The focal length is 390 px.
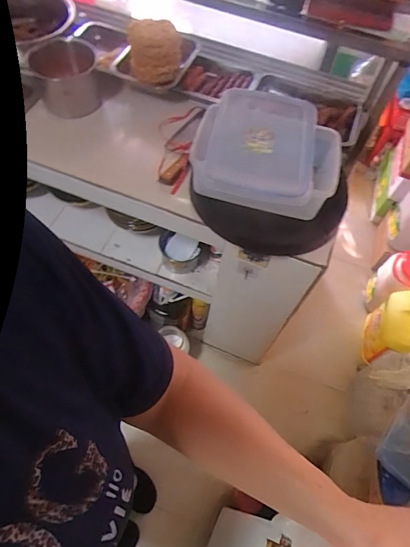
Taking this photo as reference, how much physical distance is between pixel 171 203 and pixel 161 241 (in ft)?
1.105

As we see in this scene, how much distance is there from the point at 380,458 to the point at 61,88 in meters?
1.154

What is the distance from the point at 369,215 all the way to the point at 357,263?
31.7 centimetres

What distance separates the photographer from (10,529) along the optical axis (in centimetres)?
25.0

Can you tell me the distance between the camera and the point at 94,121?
3.519 ft

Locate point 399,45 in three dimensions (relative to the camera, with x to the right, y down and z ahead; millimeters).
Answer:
(374, -438, 745)

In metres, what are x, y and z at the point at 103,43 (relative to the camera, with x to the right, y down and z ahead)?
(-0.304, -0.690, 1.162)

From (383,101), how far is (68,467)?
3.624ft

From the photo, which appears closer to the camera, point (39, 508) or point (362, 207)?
point (39, 508)

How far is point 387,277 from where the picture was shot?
160.9cm

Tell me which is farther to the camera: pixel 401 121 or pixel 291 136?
pixel 401 121

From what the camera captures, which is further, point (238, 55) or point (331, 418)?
point (331, 418)

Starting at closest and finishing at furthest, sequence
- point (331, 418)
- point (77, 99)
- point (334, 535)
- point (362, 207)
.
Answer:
point (334, 535), point (77, 99), point (331, 418), point (362, 207)

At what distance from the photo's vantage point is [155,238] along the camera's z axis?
1.256 m

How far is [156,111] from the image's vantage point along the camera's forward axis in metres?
1.082

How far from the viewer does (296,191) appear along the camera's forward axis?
75.0 centimetres

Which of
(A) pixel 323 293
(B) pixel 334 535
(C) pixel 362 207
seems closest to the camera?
(B) pixel 334 535

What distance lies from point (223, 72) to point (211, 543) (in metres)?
1.470

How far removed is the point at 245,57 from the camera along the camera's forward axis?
116.3cm

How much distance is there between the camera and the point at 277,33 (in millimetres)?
1745

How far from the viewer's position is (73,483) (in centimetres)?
28.4

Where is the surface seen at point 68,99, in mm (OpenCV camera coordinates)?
(-344, -438, 978)

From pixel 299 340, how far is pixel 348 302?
0.299 meters
